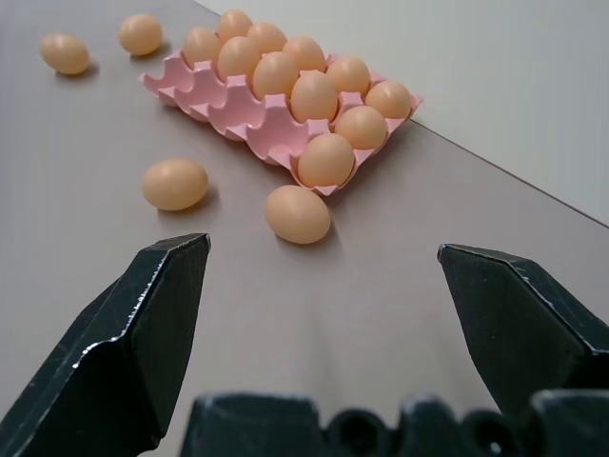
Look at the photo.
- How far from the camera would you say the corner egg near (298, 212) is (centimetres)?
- 25.1 centimetres.
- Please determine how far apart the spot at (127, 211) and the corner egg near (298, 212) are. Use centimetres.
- 13.9 centimetres.
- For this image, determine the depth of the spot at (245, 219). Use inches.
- 11.3 inches.
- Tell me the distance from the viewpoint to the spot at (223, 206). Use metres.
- 0.294 metres.
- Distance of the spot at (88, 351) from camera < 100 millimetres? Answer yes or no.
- Yes.
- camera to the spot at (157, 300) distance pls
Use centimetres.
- 6.5 centimetres.
